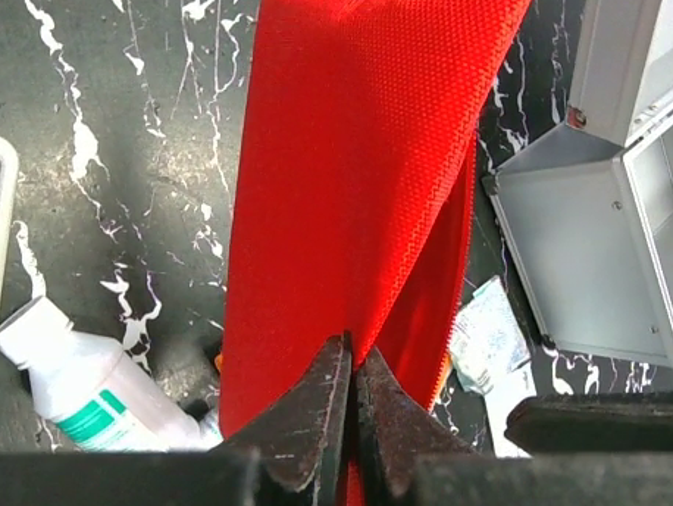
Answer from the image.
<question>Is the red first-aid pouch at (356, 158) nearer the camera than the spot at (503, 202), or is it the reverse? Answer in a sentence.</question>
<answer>The nearer to the camera, of the red first-aid pouch at (356, 158) and the spot at (503, 202), is the red first-aid pouch at (356, 158).</answer>
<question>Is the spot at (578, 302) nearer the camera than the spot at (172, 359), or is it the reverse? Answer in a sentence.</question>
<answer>The nearer to the camera, of the spot at (578, 302) and the spot at (172, 359), is the spot at (172, 359).</answer>
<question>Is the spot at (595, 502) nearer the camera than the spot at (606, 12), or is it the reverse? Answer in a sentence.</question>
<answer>The nearer to the camera, of the spot at (595, 502) and the spot at (606, 12), is the spot at (595, 502).</answer>
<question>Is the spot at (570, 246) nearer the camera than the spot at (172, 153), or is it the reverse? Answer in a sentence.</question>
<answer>The nearer to the camera, of the spot at (570, 246) and the spot at (172, 153), is the spot at (172, 153).</answer>
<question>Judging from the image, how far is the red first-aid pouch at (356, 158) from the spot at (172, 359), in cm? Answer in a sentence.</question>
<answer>The distance separating the red first-aid pouch at (356, 158) and the spot at (172, 359) is roughly 21.6 centimeters.</answer>
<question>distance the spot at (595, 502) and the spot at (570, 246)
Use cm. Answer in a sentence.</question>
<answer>The segment joining the spot at (595, 502) and the spot at (570, 246) has a length of 39.9 centimeters.</answer>
